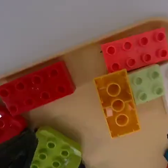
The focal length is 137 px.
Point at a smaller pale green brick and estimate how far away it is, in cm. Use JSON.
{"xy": [146, 84], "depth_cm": 13.4}
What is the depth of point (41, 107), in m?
0.151
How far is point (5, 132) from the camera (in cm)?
13.2
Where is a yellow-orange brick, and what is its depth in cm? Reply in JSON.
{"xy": [117, 105], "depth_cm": 13.3}
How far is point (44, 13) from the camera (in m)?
0.135
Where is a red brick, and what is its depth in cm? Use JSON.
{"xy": [138, 49], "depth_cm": 13.4}
